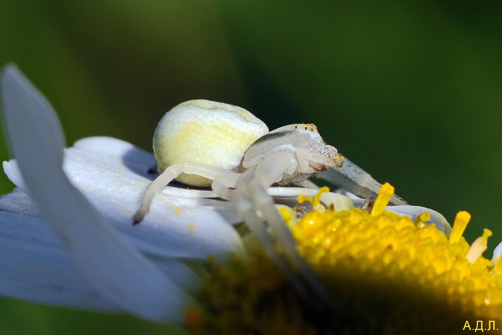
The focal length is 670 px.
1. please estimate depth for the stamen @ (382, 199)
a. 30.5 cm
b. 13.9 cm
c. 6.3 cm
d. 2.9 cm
d
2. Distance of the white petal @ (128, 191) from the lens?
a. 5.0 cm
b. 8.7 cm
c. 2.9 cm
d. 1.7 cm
c
